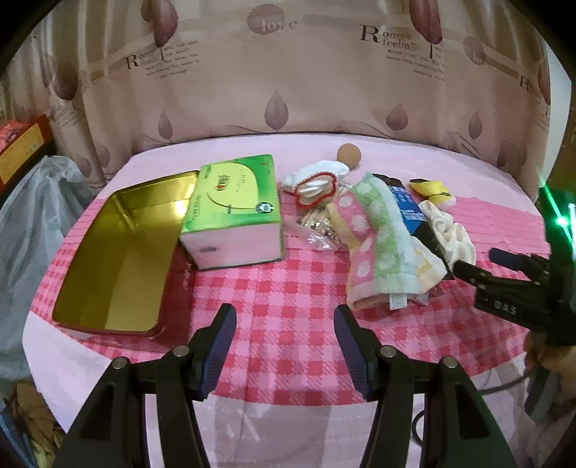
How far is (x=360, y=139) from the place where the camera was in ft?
1.427

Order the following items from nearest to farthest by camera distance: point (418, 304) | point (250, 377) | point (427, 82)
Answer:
1. point (250, 377)
2. point (418, 304)
3. point (427, 82)

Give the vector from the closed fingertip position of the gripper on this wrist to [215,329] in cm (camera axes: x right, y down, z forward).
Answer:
(-3.0, 0.1, -4.1)

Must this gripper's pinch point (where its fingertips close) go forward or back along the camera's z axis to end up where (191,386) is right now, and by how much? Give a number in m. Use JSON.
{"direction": "back", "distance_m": 0.070}

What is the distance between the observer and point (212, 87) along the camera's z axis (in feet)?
1.222

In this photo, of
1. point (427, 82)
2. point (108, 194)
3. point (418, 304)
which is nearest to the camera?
point (418, 304)

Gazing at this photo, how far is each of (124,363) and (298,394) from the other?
134 millimetres

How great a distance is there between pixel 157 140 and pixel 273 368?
610 millimetres

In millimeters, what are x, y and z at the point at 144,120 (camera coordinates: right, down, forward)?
(-374, -341, 435)

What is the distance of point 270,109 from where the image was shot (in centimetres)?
41.6

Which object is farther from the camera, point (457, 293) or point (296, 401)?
point (457, 293)

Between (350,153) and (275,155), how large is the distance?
0.141 m

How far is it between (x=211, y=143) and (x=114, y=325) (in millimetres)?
426

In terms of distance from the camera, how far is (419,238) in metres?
0.190

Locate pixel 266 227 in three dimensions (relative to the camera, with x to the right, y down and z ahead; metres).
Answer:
(-0.016, -0.018, 0.195)

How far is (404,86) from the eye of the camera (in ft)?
1.047

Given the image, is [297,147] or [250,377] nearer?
[250,377]

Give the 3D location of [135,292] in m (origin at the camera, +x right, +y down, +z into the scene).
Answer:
(-0.176, 0.054, 0.216)

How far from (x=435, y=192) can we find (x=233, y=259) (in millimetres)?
292

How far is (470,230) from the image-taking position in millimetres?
252

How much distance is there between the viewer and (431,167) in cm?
36.5

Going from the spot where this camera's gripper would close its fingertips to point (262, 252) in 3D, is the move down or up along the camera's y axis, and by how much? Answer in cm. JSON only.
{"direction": "up", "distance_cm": 3.0}

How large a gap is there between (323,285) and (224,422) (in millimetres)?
158

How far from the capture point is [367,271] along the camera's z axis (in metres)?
0.167

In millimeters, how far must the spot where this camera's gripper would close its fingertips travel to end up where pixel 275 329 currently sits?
68

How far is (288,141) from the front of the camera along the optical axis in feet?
1.417

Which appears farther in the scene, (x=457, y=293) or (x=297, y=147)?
(x=297, y=147)
